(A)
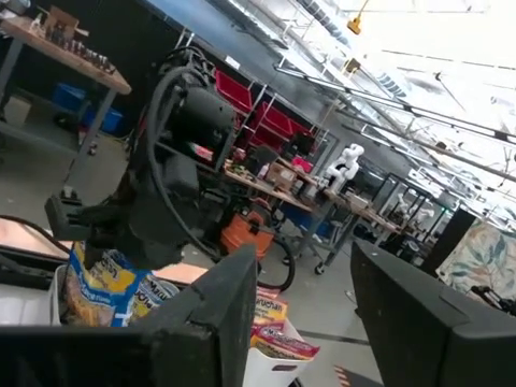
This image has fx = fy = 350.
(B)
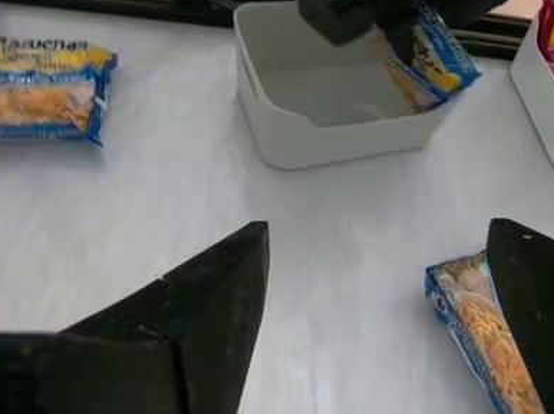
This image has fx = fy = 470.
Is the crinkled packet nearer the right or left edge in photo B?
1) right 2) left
2)

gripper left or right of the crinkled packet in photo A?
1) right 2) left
1)

